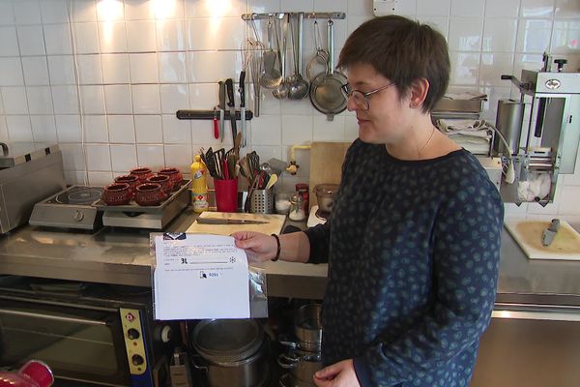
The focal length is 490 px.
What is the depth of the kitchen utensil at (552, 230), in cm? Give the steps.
Edges: (556, 218), (543, 246)
True span ≈ 10.2 cm
Span in pixels = √((556 - 543)² + (246 - 218)²) = 31 px
Distance = focal length × true span / span in pixels = 490 × 10.2 / 31 = 161.2 cm
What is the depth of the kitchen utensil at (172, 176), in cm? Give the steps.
Edges: (162, 168), (180, 187)
True span ≈ 10.0 cm
Span in pixels = √((180 - 162)² + (187 - 168)²) = 26 px
Distance = focal length × true span / span in pixels = 490 × 10.0 / 26 = 188.5 cm
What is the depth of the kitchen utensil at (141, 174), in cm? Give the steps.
Edges: (129, 173), (153, 173)
True span ≈ 9.0 cm
Span in pixels = 153 - 129 = 24 px
Distance = focal length × true span / span in pixels = 490 × 9.0 / 24 = 183.8 cm
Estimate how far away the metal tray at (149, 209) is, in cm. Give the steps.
Edges: (98, 207), (190, 186)
True span ≈ 32.5 cm
Span in pixels = √((190 - 98)² + (207 - 186)²) = 94 px
Distance = focal length × true span / span in pixels = 490 × 32.5 / 94 = 169.4 cm
